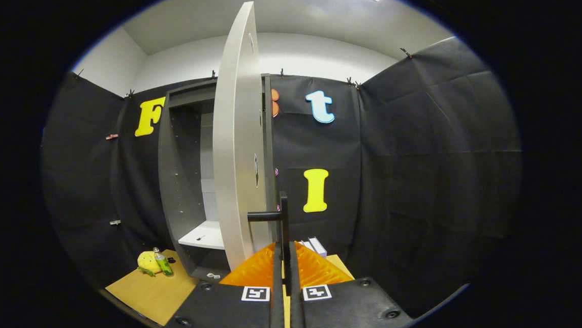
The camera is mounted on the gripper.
Camera distance of the surface at (341, 231)?
(1) 1.020 meters
(2) 1.876 meters
(3) 0.555 meters
1
Camera distance of the shoe cabinet @ (178, 175)?
(1) 0.248 meters
(2) 0.511 meters
(3) 1.053 meters
2
Camera distance of the white shelf @ (204, 235)?
(1) 0.501 meters
(2) 0.287 meters
(3) 0.164 meters
(4) 0.094 meters
1
Camera distance of the surface at (241, 291)?
(1) 0.055 meters
(2) 0.030 meters
1
Camera distance of the surface at (337, 125)?
(1) 2.963 meters
(2) 1.033 meters
(3) 0.610 meters
(4) 1.749 meters
2
Camera distance of the surface at (392, 176)?
(1) 1.755 meters
(2) 0.808 meters
2
